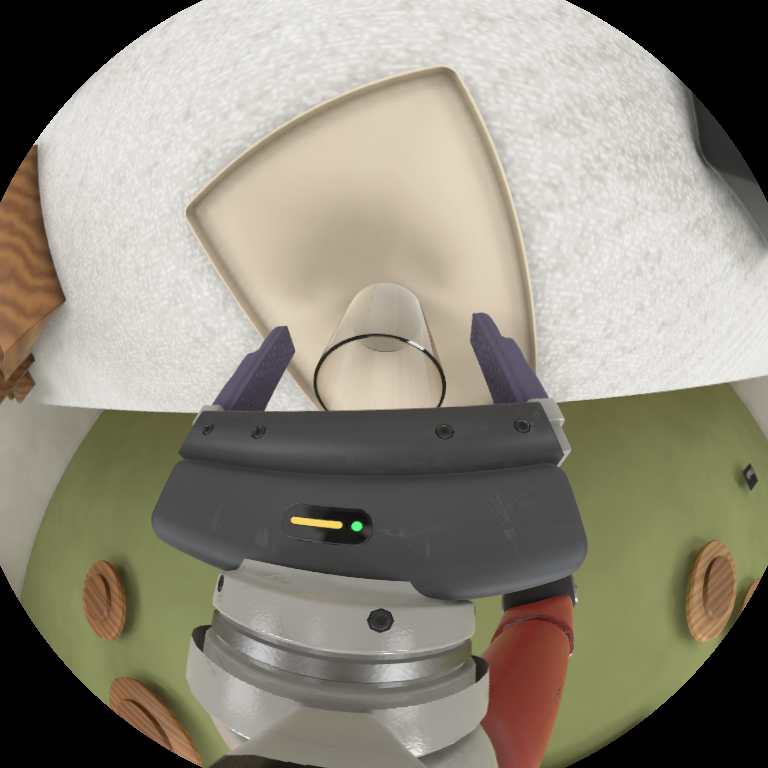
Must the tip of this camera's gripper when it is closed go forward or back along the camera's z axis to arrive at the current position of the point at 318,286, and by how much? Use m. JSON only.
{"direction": "forward", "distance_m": 0.036}

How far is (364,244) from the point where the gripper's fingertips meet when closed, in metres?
0.07

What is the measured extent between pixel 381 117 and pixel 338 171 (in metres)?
0.05

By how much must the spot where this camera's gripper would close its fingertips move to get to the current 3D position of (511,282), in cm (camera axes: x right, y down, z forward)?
(10.4, -4.9, 2.4)

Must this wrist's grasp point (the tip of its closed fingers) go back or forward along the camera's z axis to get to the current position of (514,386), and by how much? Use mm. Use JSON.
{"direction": "back", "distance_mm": 61}

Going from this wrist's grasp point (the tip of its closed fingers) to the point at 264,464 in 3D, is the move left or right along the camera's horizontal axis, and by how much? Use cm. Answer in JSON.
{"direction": "left", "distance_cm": 2.6}

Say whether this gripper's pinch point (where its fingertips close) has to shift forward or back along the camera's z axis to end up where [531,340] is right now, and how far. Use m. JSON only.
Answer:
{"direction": "forward", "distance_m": 0.047}

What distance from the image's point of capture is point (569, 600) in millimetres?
150

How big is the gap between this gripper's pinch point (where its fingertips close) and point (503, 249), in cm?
11.5

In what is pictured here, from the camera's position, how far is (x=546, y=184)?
121 millimetres

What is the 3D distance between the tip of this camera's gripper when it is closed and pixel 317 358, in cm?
10.1

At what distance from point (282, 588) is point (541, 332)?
0.25 metres

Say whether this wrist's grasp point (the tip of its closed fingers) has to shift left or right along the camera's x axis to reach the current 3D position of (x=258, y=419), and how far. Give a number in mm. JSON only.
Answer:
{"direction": "left", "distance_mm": 34}

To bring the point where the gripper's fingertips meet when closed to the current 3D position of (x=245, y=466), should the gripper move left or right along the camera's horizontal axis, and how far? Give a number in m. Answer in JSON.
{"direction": "left", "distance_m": 0.033}

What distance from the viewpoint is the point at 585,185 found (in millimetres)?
112

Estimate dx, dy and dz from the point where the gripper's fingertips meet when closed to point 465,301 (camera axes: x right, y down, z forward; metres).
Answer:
(0.068, -0.034, 0.039)

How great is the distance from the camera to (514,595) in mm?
201

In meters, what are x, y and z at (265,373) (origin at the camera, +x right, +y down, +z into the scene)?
(-0.061, -0.005, 0.123)

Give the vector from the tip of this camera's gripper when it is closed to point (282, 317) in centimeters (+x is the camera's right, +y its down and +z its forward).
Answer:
(-8.4, -2.6, 5.5)

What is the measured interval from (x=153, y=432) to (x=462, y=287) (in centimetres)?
225.4
